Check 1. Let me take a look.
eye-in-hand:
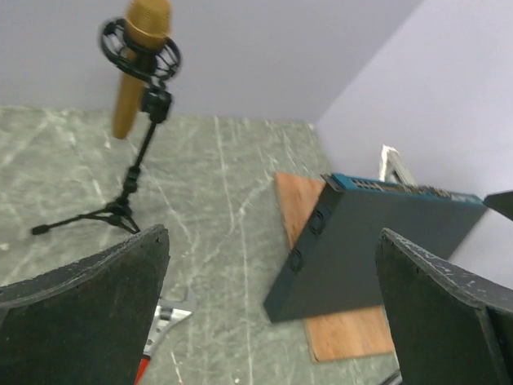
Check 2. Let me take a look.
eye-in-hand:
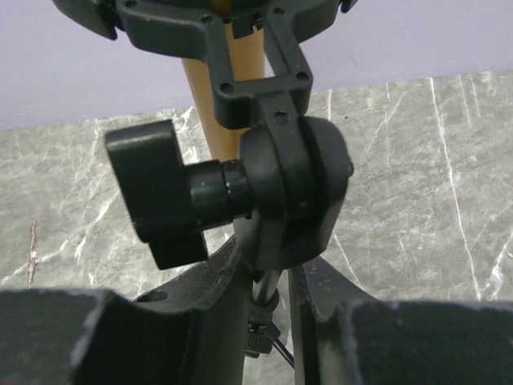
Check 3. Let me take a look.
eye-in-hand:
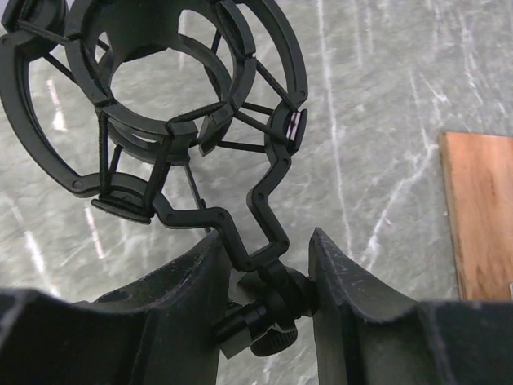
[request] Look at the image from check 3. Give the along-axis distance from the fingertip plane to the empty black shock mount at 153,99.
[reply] 17.0 cm.
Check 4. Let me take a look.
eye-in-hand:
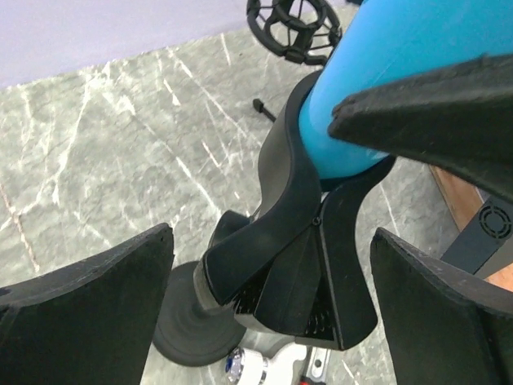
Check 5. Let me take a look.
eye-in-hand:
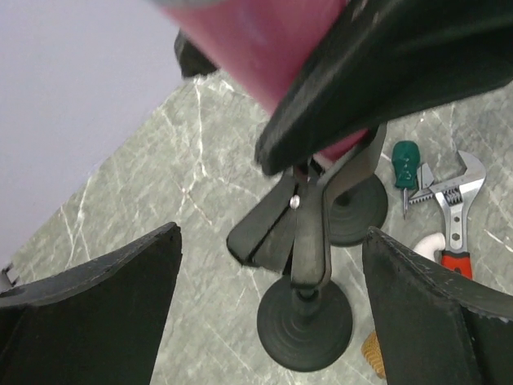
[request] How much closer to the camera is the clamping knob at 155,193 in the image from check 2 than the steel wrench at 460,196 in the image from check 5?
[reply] 35.3 cm.
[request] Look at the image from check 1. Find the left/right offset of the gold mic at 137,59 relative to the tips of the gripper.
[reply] Left by 16.8 cm.
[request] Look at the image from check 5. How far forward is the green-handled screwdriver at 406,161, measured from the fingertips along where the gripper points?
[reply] 21.5 cm.
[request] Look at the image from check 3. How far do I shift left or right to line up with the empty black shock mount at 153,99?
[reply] Left by 10.9 cm.
